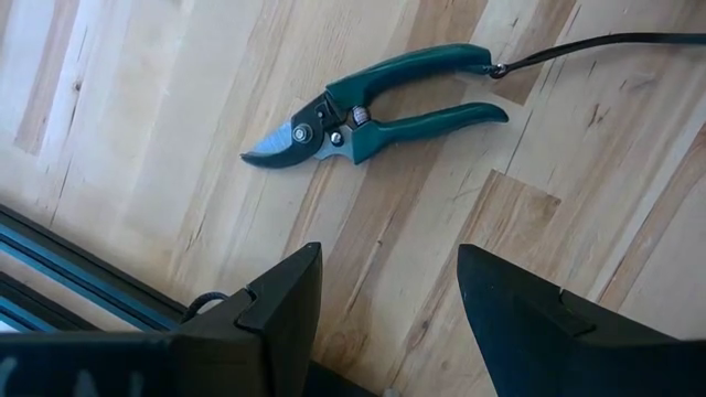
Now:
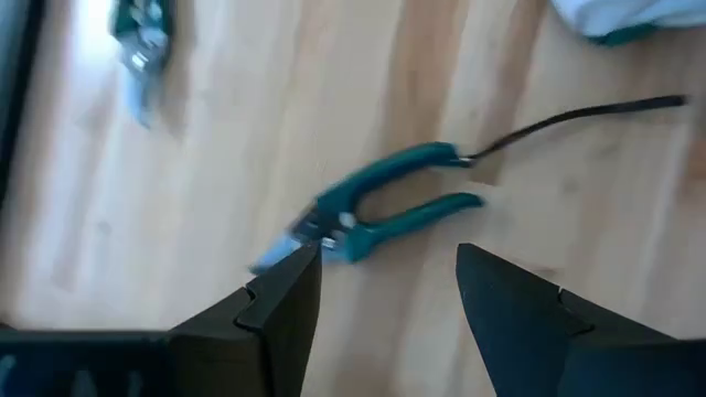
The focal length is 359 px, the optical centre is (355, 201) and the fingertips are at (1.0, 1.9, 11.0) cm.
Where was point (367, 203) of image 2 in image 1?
[383, 100]
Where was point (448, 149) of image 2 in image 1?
[482, 52]
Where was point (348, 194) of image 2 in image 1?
[363, 87]
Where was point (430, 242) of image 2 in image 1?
[442, 150]
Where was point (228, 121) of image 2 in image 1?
out of view
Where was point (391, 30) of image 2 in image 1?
out of view
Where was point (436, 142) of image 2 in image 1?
[469, 45]
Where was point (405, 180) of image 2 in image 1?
[428, 80]
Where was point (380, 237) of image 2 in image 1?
[389, 139]
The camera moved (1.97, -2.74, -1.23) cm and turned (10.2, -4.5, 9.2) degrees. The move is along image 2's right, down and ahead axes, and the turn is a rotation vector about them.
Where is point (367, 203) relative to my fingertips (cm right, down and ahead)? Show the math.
Match in image 1: (383, 100)
Lens distortion: small
Without the rotation = (383, 100) rotated by (-10.2, 4.5, -9.2) degrees = (399, 160)
Parallax in y = 160 - 203 = -43 px
Pixels from centre = 160 - 201 = -41 px
Depth = (focal length * move down - pixels from centre * move ahead) / parallax = (359 * (-2.74) - (-41) * (-1.23)) / (-43) = (-983.66 - 50.43) / (-43) = -1034.09 / (-43) = 24.0 cm
Right of the camera = (x - centre x) * depth / focal length = (367 - 355) * 24.0 / 359 = 0.8 cm
Down from the camera = (y - centre y) * depth / focal length = (203 - 201) * 24.0 / 359 = 0.1 cm
Offset = (right, down, depth) - fingertips = (0.8, 0.1, 24.0) - (1.0, 1.9, 11.0) = (-0.2, -1.8, 13.0) cm
Would closing now pinch that exact spot? no
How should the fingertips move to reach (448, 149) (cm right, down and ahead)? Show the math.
Match in image 1: (482, 52)
Lens distortion: small
Without the rotation = (482, 52) rotated by (-10.2, 4.5, -9.2) degrees = (486, 100)
Parallax in y = 100 - 149 = -49 px
Pixels from centre = 100 - 201 = -101 px
Depth = (focal length * move down - pixels from centre * move ahead) / parallax = (359 * (-2.74) - (-101) * (-1.23)) / (-49) = (-983.66 - 124.23) / (-49) = -1107.89 / (-49) = 22.6 cm
Right of the camera = (x - centre x) * depth / focal length = (448 - 355) * 22.6 / 359 = 5.9 cm
Down from the camera = (y - centre y) * depth / focal length = (149 - 201) * 22.6 / 359 = -3.3 cm
Offset = (right, down, depth) - fingertips = (5.9, -3.3, 22.6) - (1.0, 1.9, 11.0) = (4.9, -5.2, 11.6) cm
Would closing now pinch that exact spot? no
